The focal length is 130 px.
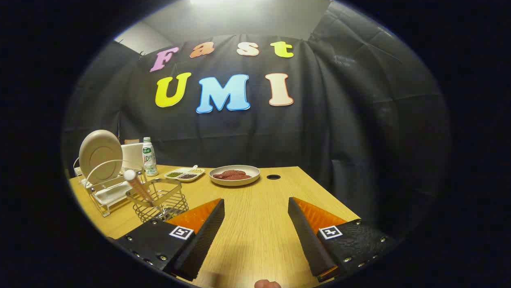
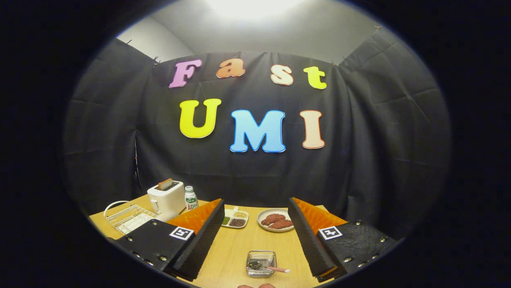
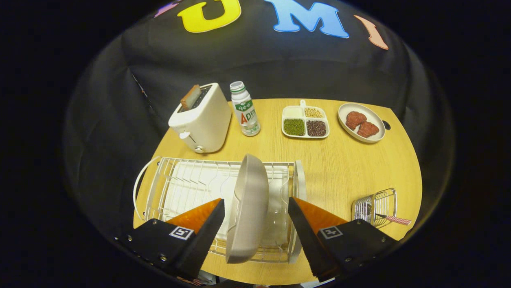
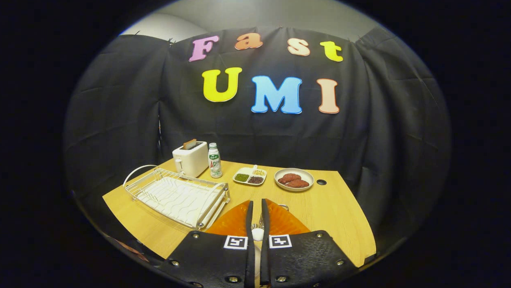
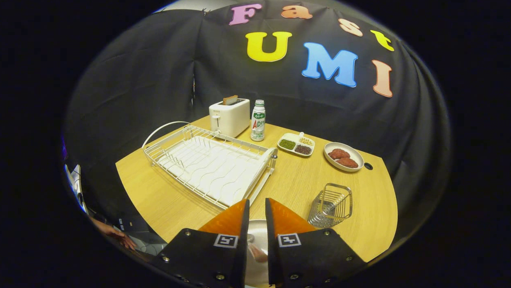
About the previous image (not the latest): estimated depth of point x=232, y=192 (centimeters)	52.9
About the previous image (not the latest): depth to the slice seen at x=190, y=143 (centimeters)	66.1
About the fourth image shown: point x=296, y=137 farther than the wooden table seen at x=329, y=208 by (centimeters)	47.5
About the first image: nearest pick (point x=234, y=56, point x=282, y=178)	point x=282, y=178
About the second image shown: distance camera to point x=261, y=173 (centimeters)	83.8
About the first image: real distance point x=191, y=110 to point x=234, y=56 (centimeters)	57.4
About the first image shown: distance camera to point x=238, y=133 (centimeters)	81.4
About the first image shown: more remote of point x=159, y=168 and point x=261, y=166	point x=261, y=166
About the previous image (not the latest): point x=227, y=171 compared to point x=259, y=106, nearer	point x=227, y=171
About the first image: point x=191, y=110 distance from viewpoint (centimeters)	78.8
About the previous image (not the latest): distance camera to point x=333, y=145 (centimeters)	83.9
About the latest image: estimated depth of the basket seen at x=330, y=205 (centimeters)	27.8
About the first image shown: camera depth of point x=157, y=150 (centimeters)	76.1
